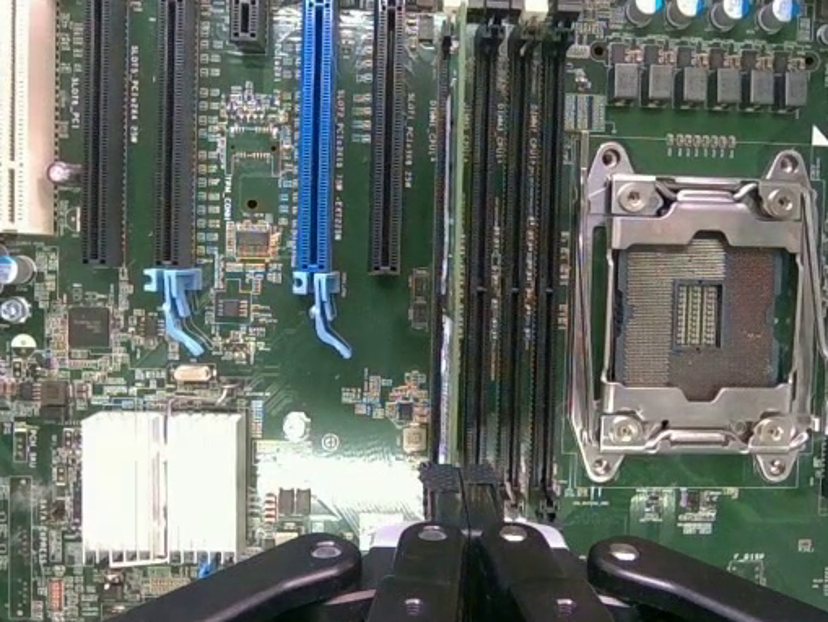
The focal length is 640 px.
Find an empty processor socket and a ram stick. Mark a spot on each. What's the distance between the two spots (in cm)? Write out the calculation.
Empty processor socket: pixel (703, 315), depth: about 19.5 cm
Ram stick: pixel (453, 246), depth: about 19.1 cm
Gap in the image plane: about 8.0 cm
Depth gap = 19.5 - 19.1 = 0.4 cm
Straight-line distance = sqrt(gap in the image plane^2 + depth gap^2) = sqrt(8.0^2 + 0.4^2) = 8.0 cm
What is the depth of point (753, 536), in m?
0.201
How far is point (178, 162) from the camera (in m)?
0.184
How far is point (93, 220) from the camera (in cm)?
18.2
